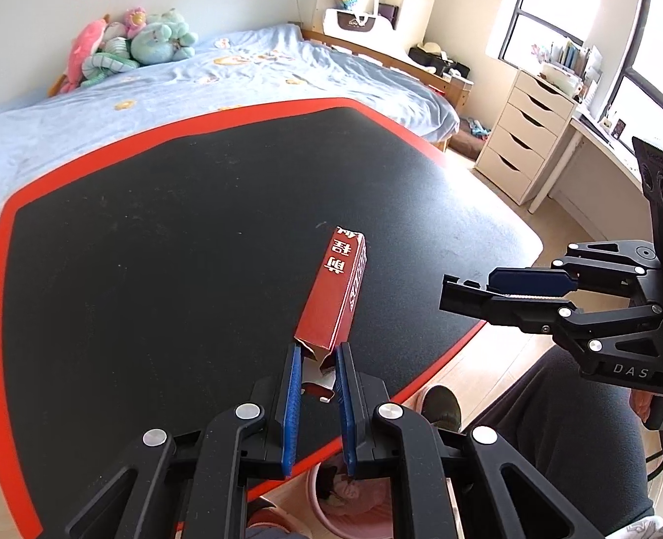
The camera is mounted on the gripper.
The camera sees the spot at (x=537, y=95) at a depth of 104.0 centimeters.
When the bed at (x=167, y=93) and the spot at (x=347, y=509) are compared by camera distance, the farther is the bed at (x=167, y=93).
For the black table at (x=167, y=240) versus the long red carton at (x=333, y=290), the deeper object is the black table.
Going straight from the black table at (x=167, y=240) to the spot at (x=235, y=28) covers 155.6 centimeters.
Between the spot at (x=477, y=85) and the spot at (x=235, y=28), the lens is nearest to the spot at (x=235, y=28).
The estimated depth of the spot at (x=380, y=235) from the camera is 32.7 centimeters.
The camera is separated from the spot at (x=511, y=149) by 130.6 centimeters.
